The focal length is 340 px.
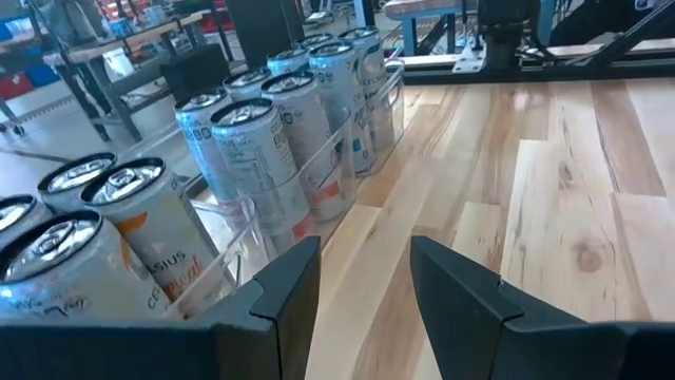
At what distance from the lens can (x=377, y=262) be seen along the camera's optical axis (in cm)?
33.6

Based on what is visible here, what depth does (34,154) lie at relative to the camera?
3416 millimetres

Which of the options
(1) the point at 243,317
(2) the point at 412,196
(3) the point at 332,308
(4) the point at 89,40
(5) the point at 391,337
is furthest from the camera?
(4) the point at 89,40

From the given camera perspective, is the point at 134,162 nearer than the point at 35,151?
Yes

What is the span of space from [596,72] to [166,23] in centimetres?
386.9

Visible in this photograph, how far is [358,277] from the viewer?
32.6 centimetres

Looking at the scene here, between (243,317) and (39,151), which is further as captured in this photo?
(39,151)

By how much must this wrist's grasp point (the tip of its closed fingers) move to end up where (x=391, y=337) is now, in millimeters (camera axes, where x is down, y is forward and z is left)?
(95, 161, -31)

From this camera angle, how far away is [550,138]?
44.4cm

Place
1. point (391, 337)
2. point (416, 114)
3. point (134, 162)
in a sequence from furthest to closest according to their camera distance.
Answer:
1. point (416, 114)
2. point (391, 337)
3. point (134, 162)

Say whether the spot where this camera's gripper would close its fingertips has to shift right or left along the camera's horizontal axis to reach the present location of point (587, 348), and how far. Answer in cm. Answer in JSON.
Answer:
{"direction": "right", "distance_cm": 2.0}

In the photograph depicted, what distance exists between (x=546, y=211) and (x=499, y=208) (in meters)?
0.044

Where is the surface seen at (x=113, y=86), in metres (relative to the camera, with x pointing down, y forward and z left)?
(-1.004, 3.170, 2.123)

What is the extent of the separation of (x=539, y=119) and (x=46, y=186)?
562 mm

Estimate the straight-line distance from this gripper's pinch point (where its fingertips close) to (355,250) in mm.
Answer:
249

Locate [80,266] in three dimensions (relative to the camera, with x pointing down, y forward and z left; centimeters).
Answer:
(3.7, 17.2, 13.2)

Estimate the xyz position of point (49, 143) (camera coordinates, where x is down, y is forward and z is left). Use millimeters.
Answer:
(-536, 3609, 3108)

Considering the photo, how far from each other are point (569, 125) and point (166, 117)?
379.8 cm

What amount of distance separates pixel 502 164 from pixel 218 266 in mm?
347

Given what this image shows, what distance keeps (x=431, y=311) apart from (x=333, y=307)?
0.748 feet

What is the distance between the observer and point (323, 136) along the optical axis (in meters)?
0.340

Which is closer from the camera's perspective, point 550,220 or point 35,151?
point 550,220

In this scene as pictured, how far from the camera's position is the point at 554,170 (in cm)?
39.1

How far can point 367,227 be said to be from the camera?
1.247 ft

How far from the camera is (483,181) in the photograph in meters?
0.402

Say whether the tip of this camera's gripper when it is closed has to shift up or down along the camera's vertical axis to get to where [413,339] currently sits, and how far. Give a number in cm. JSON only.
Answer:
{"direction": "down", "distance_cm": 9.5}

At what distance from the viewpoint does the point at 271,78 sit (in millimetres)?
333
